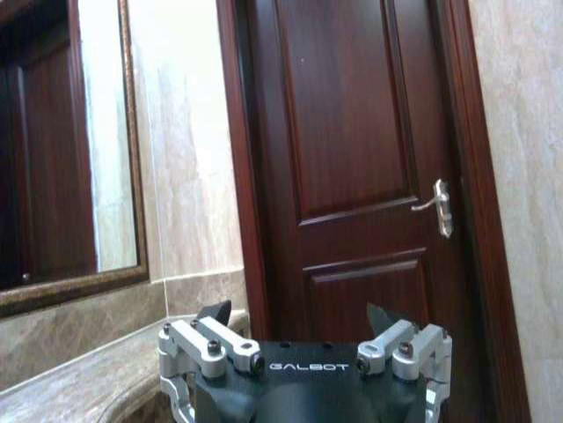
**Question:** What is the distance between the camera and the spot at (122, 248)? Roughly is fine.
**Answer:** 126 cm.

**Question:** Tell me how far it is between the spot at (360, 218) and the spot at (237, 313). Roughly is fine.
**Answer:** 51 cm.

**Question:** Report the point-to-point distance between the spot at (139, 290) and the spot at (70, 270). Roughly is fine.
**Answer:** 77 cm.

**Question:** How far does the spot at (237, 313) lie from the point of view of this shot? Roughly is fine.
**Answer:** 102 cm.

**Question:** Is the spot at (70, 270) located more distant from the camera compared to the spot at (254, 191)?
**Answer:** Yes.

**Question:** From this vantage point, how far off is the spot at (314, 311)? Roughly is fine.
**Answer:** 109 cm.

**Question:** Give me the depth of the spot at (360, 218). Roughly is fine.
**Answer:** 105 cm.

